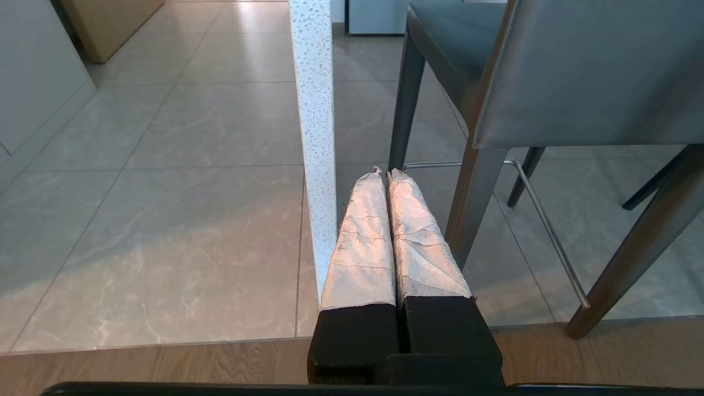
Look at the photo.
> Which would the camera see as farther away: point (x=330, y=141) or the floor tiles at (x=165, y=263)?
floor tiles at (x=165, y=263)
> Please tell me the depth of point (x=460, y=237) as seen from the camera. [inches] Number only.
20.7
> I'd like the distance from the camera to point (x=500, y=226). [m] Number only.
1.056
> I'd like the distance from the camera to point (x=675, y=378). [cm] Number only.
76.4
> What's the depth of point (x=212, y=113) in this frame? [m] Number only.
1.445
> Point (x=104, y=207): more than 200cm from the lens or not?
no
